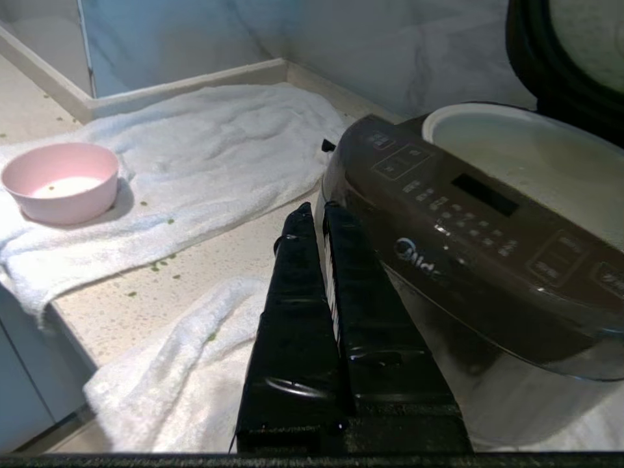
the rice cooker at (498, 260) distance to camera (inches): 9.2
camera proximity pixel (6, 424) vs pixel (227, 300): pixel (227, 300)
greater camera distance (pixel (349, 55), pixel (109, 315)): pixel (349, 55)
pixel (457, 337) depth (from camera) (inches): 10.4
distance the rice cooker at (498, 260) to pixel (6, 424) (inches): 40.5
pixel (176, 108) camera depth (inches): 25.7
